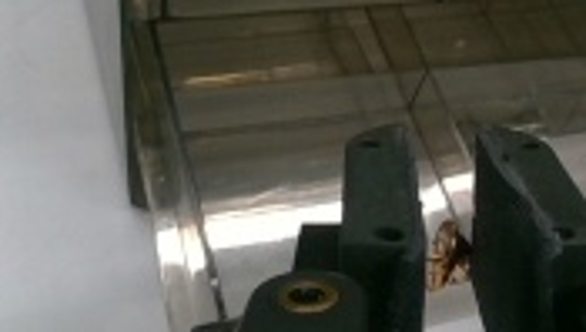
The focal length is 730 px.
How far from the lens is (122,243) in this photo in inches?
8.59

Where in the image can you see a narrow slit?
[450, 159]

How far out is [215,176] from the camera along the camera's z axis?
0.232 metres

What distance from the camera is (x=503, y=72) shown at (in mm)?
212

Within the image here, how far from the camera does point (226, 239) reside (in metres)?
0.221

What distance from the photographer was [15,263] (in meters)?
0.210

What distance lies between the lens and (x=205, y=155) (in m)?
0.233

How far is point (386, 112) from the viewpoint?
0.709 ft

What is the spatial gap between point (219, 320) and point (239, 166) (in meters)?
0.106

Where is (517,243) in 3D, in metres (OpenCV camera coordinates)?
(0.027, 0.009, 0.086)

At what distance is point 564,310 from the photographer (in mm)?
77

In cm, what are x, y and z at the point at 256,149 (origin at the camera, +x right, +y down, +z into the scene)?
(-1.1, -0.5, 23.9)
